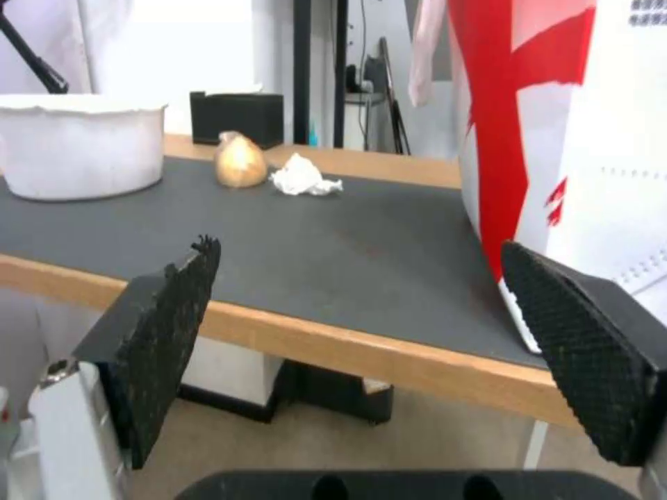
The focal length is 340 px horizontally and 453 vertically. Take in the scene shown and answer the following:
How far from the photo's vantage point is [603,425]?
79mm

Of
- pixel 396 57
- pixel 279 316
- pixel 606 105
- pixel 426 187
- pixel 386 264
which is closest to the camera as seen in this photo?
pixel 606 105

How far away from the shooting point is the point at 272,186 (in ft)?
1.81

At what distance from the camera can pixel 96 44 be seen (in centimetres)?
102.2

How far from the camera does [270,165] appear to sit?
2.353 feet

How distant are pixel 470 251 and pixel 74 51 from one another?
3.948 ft

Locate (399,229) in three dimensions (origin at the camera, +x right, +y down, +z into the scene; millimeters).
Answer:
(77, -17, 408)

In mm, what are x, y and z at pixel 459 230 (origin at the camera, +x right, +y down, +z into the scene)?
(152, -16, 412)

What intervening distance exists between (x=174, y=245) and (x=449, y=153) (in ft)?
9.47

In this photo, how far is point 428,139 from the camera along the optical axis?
2.94m

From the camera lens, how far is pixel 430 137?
2932 millimetres

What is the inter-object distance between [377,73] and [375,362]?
2416 millimetres

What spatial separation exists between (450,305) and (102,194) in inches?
18.13

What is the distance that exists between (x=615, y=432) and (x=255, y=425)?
1.30 meters

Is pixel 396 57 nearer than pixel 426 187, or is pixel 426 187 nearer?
pixel 426 187

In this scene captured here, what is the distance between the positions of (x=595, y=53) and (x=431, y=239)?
0.706ft

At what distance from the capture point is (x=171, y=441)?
117.7 centimetres

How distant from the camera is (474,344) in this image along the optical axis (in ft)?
0.76

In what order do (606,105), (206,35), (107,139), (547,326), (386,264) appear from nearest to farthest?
(547,326) → (606,105) → (386,264) → (107,139) → (206,35)

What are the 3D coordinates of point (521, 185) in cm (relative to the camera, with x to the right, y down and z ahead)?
(12.3, -3.1, 22.3)

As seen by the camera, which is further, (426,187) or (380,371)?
(426,187)

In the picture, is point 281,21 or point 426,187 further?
point 281,21

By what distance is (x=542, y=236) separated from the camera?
215 mm
